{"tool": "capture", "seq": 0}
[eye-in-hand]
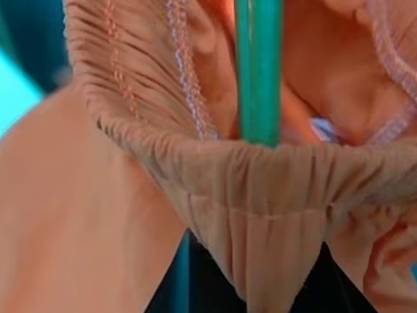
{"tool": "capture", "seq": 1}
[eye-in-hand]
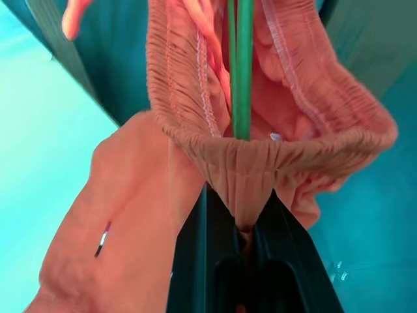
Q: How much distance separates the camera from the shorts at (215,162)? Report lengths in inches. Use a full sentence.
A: Along the camera's viewing axis, the shorts at (215,162) are 2.5 in out.
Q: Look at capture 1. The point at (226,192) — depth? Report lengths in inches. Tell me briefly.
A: The point at (226,192) sits 2.6 in from the camera.
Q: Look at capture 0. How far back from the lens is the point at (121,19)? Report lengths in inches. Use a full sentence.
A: In camera coordinates, the point at (121,19) has a depth of 3.8 in.
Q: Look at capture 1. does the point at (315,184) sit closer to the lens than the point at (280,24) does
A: yes
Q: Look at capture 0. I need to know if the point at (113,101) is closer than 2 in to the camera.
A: no
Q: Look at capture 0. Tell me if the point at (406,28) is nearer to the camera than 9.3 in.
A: yes
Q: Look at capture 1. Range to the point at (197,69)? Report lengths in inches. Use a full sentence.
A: The range from the camera to the point at (197,69) is 3.9 in.
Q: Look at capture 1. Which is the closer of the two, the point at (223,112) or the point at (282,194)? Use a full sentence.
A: Weighing the point at (223,112) against the point at (282,194) for camera distance, the nearer is the point at (282,194).
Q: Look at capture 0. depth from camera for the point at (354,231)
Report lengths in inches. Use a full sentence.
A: Measured from the camera, the point at (354,231) is 3.3 in away.
